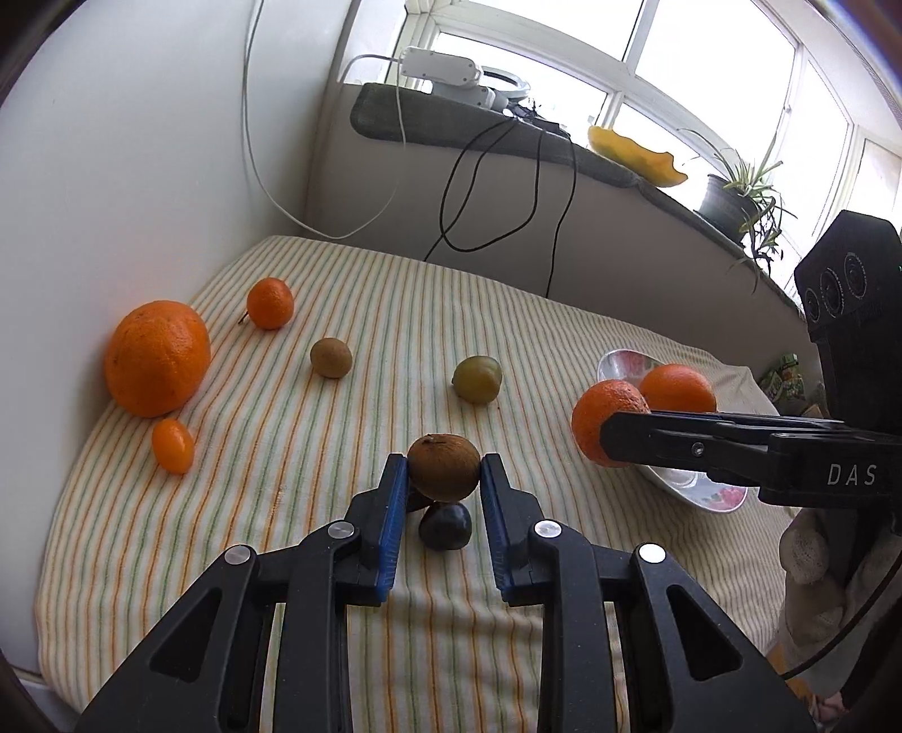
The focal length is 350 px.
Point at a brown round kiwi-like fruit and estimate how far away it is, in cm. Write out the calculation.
Location: (443, 464)
Endpoints: (443, 434), (443, 502)
Span in the image = 502 − 434 = 68 px
Real span ≈ 2.4 cm
Depth = focal length × real span / span in the image = 350 × 2.4 / 68 = 12.4 cm
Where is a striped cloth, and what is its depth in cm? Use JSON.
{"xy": [289, 444], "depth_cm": 16.8}
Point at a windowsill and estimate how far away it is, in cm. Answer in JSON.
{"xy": [433, 120], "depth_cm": 37.2}
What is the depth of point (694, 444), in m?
0.09
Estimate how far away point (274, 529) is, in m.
0.13
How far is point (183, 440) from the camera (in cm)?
13.4
